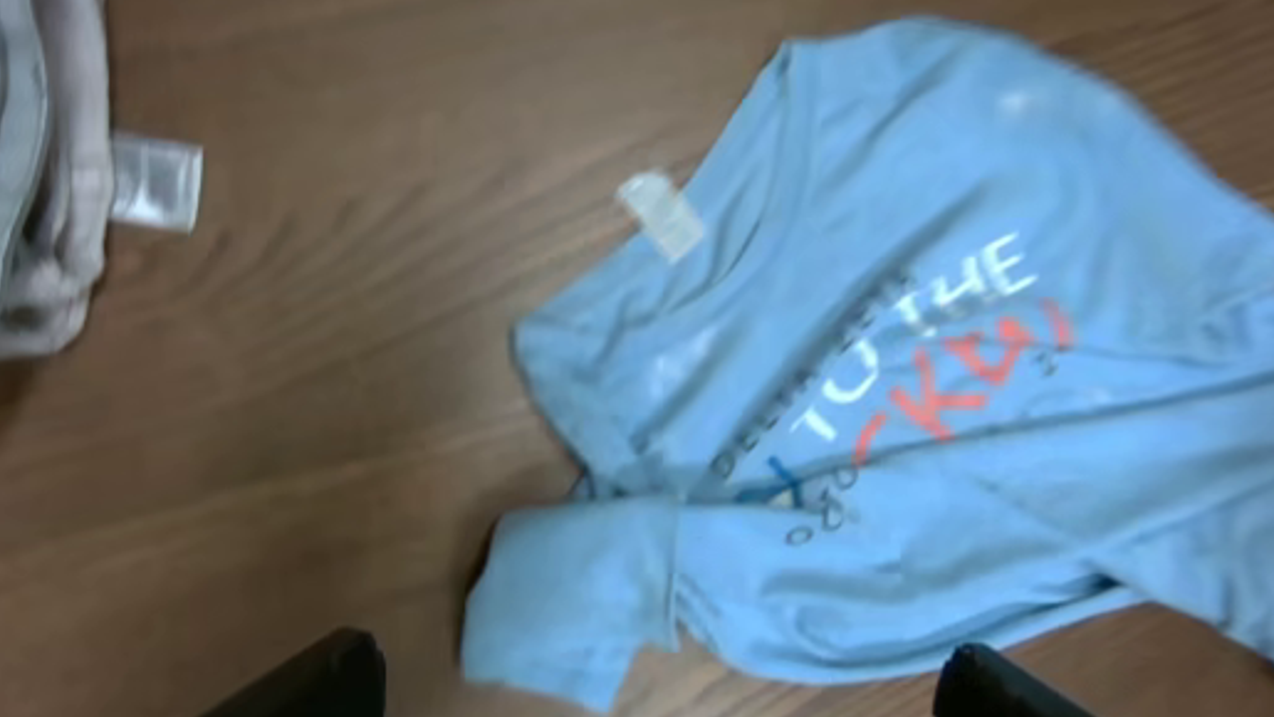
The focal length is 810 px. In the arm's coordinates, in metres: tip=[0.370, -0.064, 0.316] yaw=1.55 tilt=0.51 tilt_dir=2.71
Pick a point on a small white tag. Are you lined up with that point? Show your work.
Small white tag: pixel (659, 208)
Spot straight below the gripper: (526, 457)
Gap right in the picture ≈ 0.067 m
Gap up in the picture ≈ 0.131 m
Picture right, in the arm's axes = (cos(yaw), sin(yaw)) = (cos(1.55), sin(1.55)) = (0.021, 1.000)
Picture up, in the arm's axes = (-sin(yaw), cos(yaw)) = (-1.000, 0.021)
Move = gap right · picture right + gap up · picture up = 0.067 · (0.021, 1.000) + 0.131 · (-1.000, 0.021) = (-0.130, 0.070) m
Goal = tip + move = (0.370, -0.064) + (-0.130, 0.070) = (0.240, 0.006) m
Length of the move = √((-0.130)² + 0.070²) = 0.148 m
Lined up (within 0.02 m)? 0.148 ≥ 0.02, so no
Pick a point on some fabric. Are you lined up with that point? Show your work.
Fabric: pixel (973, 409)
Spot straight below the gripper: (526, 457)
Gap right in the picture ≈ 0.255 m
Gap up in the picture ≈ 0.026 m
Picture right, in the arm's axes = (cos(yaw), sin(yaw)) = (cos(1.55), sin(1.55)) = (0.021, 1.000)
Picture up, in the arm's axes = (-sin(yaw), cos(yaw)) = (-1.000, 0.021)
Move = gap right · picture right + gap up · picture up = 0.255 · (0.021, 1.000) + 0.026 · (-1.000, 0.021) = (-0.021, 0.256) m
Goal = tip + move = (0.370, -0.064) + (-0.021, 0.256) = (0.349, 0.192) m
Length of the move = √((-0.021)² + 0.256²) = 0.257 m
Lined up (within 0.02 m)? 0.257 ≥ 0.02, so no
